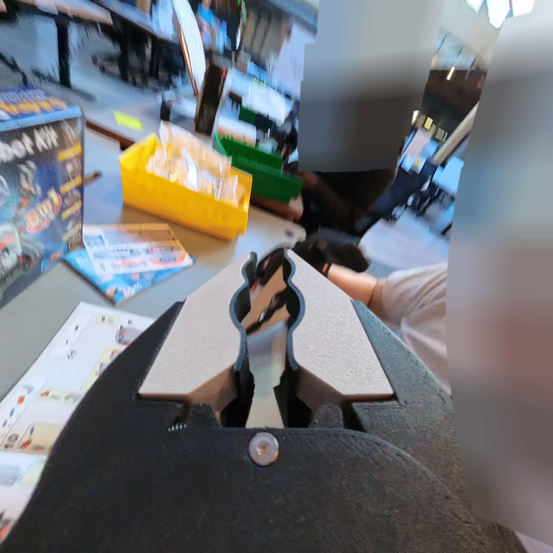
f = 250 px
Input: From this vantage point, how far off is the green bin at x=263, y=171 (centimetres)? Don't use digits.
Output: Seventy-seven centimetres
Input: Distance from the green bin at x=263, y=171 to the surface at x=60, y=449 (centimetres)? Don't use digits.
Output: Eighty-one centimetres
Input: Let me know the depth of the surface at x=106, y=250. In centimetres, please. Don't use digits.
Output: Forty-four centimetres
